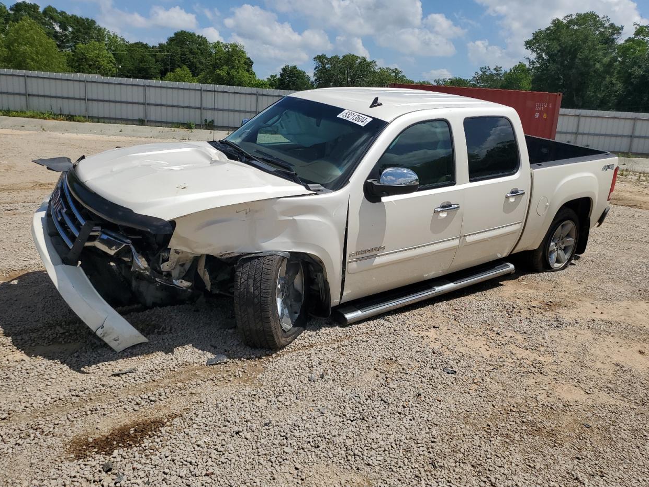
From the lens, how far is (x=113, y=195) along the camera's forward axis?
3.47 metres

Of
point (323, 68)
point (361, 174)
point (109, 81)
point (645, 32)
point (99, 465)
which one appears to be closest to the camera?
point (99, 465)

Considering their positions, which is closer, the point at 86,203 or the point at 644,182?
the point at 86,203

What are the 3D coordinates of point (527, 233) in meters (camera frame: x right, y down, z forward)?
(2.15, -0.11, 5.78)

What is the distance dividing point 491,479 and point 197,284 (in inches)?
89.6

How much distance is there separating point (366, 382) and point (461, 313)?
172 centimetres

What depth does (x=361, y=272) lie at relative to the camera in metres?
4.32

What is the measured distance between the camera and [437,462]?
3.05 meters

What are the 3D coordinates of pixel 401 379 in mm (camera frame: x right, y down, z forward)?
(541, 963, 3860)

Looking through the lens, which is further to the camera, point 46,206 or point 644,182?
point 644,182

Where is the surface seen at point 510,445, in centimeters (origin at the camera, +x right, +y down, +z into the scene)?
(111, 121, 328)

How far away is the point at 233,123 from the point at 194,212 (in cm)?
2436

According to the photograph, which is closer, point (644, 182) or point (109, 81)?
point (644, 182)

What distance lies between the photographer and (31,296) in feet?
14.9

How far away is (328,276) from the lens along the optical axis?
4.11 metres

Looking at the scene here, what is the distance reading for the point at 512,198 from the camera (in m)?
5.33

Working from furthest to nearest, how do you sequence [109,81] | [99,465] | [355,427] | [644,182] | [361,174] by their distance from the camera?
[109,81] → [644,182] → [361,174] → [355,427] → [99,465]

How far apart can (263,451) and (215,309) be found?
1.78 metres

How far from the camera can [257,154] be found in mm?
4586

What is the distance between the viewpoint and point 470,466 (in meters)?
3.06

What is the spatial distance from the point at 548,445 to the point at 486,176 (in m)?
2.57

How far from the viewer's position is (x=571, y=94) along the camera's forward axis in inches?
1978

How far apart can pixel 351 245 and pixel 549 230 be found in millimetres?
3158
